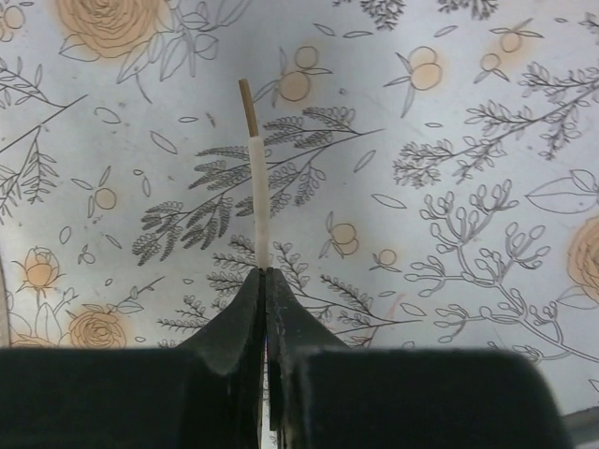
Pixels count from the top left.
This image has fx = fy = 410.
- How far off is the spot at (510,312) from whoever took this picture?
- It's about 0.173 m away.
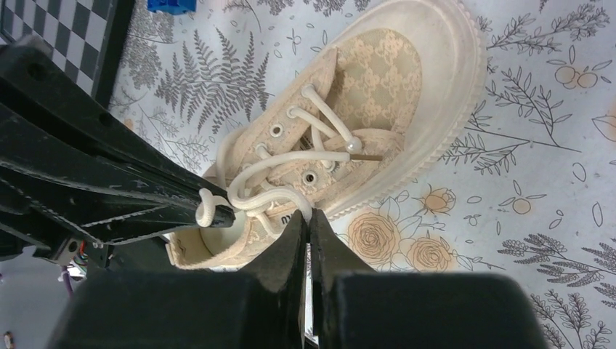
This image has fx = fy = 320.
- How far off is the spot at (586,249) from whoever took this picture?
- It's about 0.174 m away.
